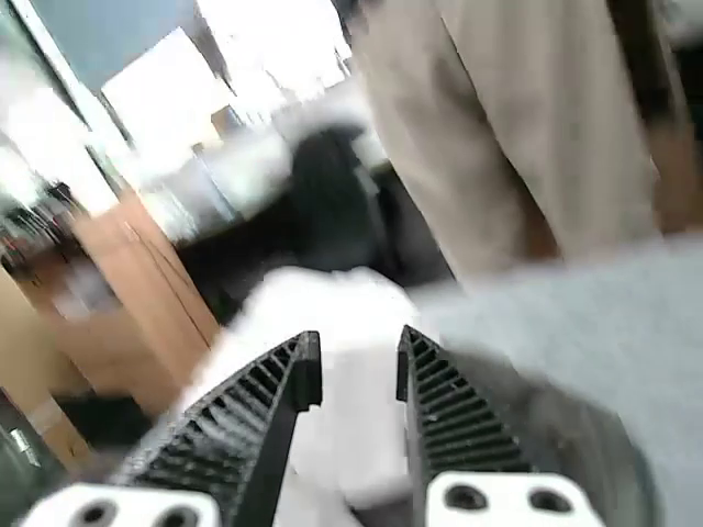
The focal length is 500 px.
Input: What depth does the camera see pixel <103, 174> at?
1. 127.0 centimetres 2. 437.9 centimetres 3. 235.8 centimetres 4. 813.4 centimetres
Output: 3
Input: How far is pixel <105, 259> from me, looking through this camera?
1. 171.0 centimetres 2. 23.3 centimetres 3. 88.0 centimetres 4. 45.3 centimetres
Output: 1
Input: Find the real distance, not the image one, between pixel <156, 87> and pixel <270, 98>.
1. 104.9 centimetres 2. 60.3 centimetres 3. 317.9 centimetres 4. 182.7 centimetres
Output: 2
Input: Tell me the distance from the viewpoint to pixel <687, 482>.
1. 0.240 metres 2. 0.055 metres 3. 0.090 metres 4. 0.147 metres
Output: 1
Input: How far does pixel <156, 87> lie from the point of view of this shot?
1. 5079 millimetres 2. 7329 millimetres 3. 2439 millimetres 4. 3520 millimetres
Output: 3
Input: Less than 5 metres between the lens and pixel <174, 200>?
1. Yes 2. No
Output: 1
